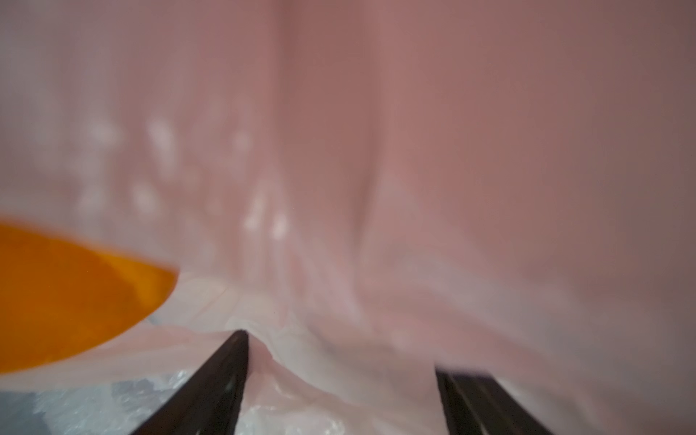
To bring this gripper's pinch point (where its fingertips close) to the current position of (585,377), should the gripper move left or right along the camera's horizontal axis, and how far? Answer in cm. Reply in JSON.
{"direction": "right", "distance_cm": 9.6}

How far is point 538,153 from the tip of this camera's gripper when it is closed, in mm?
111

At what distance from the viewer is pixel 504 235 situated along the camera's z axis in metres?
0.109

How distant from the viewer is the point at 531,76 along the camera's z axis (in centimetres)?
10.3

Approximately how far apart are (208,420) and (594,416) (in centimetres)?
13.8

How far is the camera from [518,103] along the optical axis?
10.6cm

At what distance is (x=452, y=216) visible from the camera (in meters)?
0.121

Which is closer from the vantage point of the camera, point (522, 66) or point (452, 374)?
point (452, 374)

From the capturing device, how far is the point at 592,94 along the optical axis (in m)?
0.093

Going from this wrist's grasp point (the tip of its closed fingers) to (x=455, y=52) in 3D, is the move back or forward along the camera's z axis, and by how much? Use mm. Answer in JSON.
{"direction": "forward", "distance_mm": 24}

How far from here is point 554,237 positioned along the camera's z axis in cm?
9.9

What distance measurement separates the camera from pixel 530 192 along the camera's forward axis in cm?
10.4

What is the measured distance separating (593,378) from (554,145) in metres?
0.086

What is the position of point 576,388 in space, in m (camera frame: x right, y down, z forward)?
(0.093, 0.067, 0.096)

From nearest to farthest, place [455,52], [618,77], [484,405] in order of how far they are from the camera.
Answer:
[484,405] < [618,77] < [455,52]

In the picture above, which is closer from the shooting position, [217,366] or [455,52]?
[217,366]

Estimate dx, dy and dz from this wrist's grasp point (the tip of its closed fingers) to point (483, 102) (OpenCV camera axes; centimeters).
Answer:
(6.8, -9.5, 1.8)

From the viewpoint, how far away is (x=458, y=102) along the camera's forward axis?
0.118m

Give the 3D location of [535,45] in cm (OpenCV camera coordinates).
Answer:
(8.3, -6.3, 10.3)

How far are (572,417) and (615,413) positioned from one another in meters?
0.013

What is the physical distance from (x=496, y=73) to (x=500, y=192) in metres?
0.050

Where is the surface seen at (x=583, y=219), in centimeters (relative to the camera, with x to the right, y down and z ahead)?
(9.5, 0.5, 9.5)

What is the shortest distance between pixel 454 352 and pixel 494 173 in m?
0.075

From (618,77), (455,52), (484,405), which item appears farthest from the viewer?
(455,52)

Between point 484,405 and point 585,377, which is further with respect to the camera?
point 585,377

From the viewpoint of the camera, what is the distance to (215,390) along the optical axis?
7.1 centimetres
